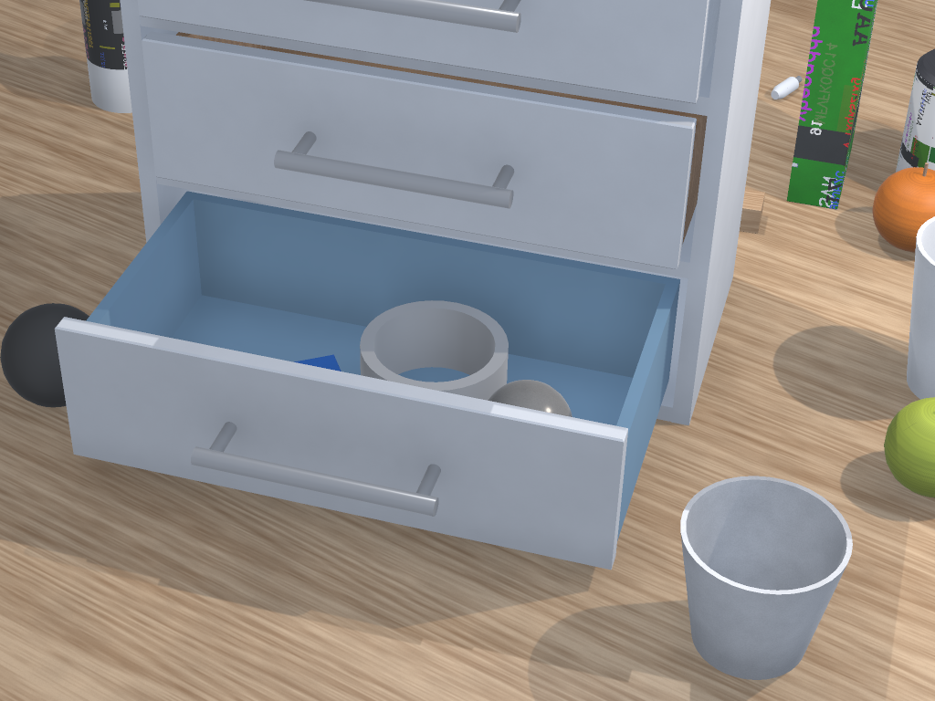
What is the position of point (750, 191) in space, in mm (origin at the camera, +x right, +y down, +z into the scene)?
(212, -120, 1330)

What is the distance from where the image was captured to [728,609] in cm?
93.3

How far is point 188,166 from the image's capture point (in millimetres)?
1119

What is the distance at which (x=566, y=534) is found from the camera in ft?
3.320

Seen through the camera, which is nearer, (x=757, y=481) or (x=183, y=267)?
(x=757, y=481)

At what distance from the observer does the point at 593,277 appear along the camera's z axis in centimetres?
112.0

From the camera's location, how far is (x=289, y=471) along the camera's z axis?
999mm

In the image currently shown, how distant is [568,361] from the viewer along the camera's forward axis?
1.166 metres

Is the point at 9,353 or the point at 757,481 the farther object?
the point at 9,353

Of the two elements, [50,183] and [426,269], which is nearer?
[426,269]

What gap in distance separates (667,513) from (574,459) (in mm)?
125

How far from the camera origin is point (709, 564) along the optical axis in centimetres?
99.9

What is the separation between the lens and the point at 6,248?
128.7 centimetres

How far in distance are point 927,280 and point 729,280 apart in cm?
17.0

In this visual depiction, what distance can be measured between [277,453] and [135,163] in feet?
1.400

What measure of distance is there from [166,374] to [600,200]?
27.4 cm

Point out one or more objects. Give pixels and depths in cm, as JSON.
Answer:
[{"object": "cup", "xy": [764, 555], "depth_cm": 100.4}]

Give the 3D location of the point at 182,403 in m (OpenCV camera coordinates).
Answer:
(-0.167, 0.031, 1.037)
